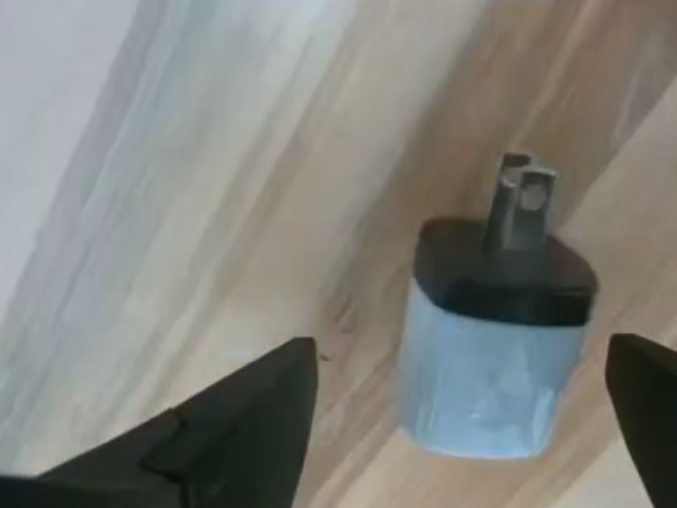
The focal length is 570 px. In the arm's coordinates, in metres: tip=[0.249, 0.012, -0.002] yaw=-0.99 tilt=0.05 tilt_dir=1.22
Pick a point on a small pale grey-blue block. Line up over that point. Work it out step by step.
Small pale grey-blue block: pixel (494, 353)
Spot straight below the gripper: (471, 360)
Error right in the image: about 0.003 m
Error up in the image: about 0.008 m
Image right, in the arm's axes = (cos(yaw), sin(yaw)) = (cos(-0.99), sin(-0.99)) = (0.549, -0.836)
Image up, in the arm's axes = (-sin(yaw), cos(yaw)) = (0.836, 0.549)
Move = error right * image right + error up * image up = 0.003 * (0.549, -0.836) + 0.008 * (0.836, 0.549) = (0.008, 0.002) m
New position = tip + move = (0.249, 0.012) + (0.008, 0.002) = (0.257, 0.014) m
Length of the move = sqrt(0.008^2 + 0.002^2) = 0.008 m
Already lined up (within 0.02 m)? 0.008 < 0.02, so yes
